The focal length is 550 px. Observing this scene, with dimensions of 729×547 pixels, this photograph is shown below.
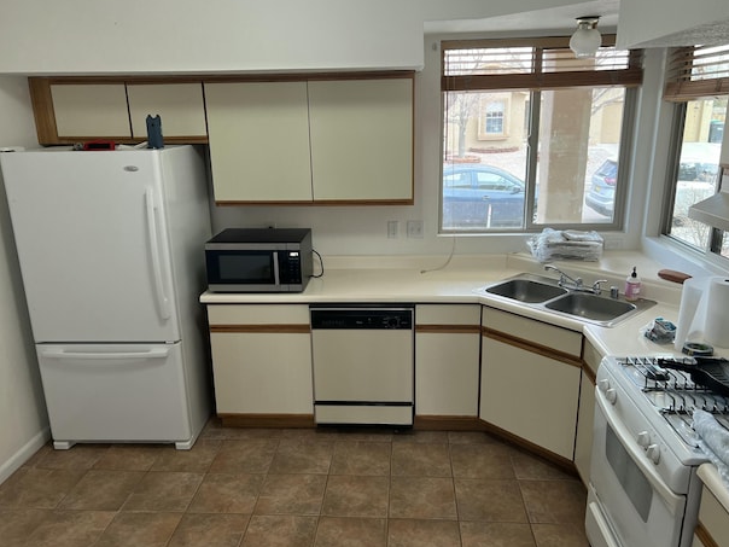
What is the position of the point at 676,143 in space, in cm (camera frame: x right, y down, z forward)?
(177, -74, 310)

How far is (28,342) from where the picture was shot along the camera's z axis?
2.99 metres

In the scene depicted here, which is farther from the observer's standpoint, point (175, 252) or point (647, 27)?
point (175, 252)

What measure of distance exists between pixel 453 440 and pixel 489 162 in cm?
165

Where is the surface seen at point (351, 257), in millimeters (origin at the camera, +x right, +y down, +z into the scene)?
(-79, -98, 3433)

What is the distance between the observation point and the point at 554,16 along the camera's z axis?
2720 mm

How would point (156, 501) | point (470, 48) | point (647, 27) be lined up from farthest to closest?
1. point (470, 48)
2. point (156, 501)
3. point (647, 27)

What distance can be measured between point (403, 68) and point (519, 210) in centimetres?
124

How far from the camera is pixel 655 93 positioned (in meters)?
3.12

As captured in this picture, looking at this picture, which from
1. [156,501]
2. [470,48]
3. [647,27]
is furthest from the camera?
[470,48]

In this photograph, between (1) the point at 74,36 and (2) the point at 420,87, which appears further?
(2) the point at 420,87

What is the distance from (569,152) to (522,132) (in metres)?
0.31

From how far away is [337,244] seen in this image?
11.3 ft

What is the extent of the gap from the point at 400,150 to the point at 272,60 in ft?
2.60

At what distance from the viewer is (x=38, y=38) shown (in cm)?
265

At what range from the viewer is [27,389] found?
118 inches

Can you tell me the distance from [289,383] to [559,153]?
210cm

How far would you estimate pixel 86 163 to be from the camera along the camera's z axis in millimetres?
2613

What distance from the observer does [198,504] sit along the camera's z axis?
8.55 feet

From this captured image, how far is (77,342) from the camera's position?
2.89 meters

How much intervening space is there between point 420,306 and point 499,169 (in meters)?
1.08

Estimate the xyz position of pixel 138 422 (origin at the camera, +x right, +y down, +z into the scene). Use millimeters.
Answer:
(-1237, 811, 3000)
